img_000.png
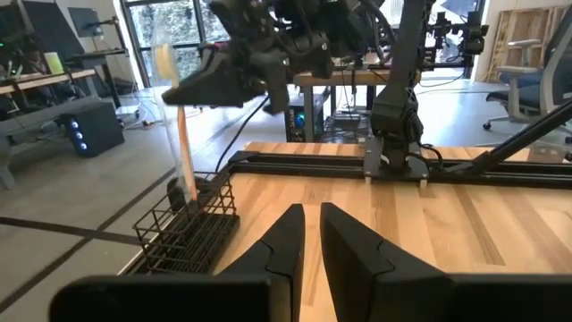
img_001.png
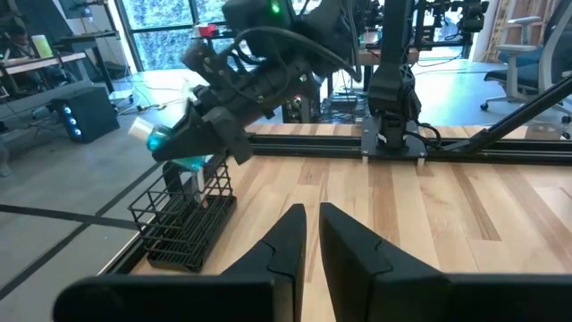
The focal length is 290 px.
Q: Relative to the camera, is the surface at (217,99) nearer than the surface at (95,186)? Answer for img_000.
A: Yes.
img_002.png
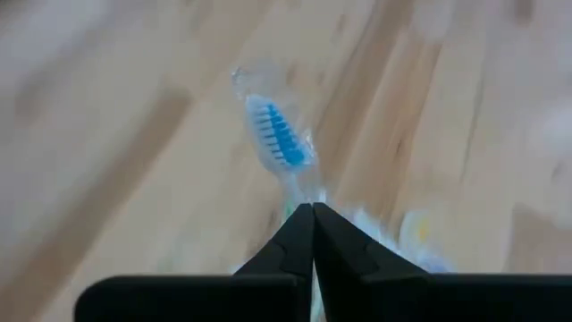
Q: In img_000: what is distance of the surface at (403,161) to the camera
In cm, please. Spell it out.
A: Fifty-eight centimetres.
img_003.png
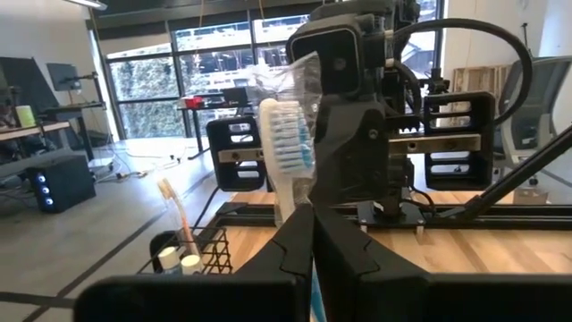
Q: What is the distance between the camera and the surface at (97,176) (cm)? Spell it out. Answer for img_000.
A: Two hundred seventy-two centimetres.
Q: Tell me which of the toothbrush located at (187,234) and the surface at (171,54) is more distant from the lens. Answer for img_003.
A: The surface at (171,54).
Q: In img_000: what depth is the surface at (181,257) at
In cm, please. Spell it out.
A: Forty-two centimetres.
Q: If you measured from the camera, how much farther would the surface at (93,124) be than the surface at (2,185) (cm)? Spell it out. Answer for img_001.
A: Seventy-three centimetres.
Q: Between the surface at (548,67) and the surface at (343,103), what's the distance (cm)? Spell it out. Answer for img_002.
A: Twenty-two centimetres.
